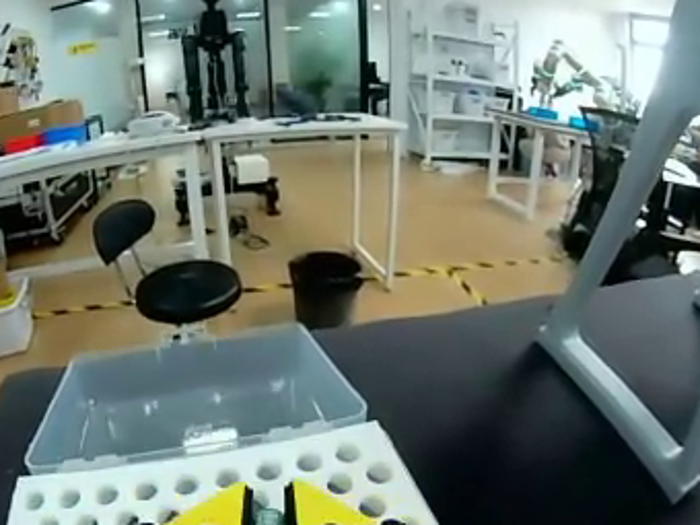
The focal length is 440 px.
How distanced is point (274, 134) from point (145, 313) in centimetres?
77.9

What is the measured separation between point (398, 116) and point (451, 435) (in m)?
4.915

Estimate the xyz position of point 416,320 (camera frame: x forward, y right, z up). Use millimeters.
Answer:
(329, 51, -43)

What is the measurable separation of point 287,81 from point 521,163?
301.3 cm

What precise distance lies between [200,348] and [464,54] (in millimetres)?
4878

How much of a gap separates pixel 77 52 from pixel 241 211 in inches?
143.34

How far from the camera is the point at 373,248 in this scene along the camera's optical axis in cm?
245.8

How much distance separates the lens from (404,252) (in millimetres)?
2420

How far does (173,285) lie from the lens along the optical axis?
3.940ft

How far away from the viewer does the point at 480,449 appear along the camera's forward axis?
0.704ft

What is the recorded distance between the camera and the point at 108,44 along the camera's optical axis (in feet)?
14.275

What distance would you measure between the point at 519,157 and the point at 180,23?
4.307 m

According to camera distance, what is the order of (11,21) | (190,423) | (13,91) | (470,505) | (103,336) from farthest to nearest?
(11,21) > (13,91) > (103,336) > (190,423) > (470,505)

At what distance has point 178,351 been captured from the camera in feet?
0.727

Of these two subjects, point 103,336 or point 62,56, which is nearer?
point 103,336

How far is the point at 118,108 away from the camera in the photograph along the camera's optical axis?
15.413ft

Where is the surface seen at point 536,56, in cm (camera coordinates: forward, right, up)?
(442.1, 226.9, 244.3)

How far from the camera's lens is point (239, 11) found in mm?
4746

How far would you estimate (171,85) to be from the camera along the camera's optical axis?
15.945ft

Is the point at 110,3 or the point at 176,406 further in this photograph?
the point at 110,3

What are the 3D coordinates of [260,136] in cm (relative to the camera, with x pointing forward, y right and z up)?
(150.2, -30.4, 45.5)

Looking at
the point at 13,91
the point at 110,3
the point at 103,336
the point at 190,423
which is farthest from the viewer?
the point at 110,3

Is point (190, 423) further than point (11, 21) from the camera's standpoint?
No
